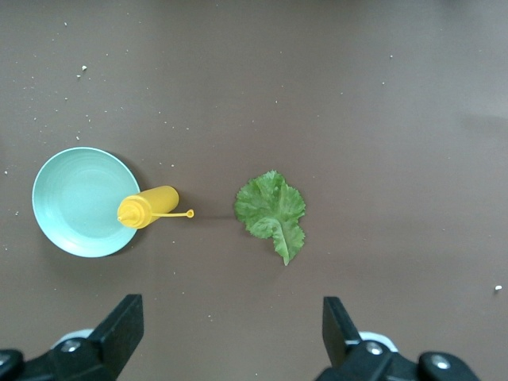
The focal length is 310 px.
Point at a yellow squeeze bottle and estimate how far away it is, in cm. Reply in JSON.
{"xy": [144, 208], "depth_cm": 41.3}
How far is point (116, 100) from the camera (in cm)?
54.0
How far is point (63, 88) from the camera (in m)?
0.54
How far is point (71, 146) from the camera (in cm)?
55.3
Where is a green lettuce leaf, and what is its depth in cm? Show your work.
Position in the image: (268, 205)
Opposite edges: (245, 185), (303, 239)
Size in the image = √((303 − 245)² + (239 − 185)²) = 79 px
True size ≈ 14.4 cm
Depth = focal length × true size ÷ size in the image = 310 × 14.4 ÷ 79 = 56.5 cm
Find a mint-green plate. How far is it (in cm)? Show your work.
Position in the image: (82, 186)
Opposite edges: (86, 148), (86, 256)
Size in the image = 256 − 148 = 108 px
True size ≈ 19.7 cm
Depth = focal length × true size ÷ size in the image = 310 × 19.7 ÷ 108 = 56.5 cm
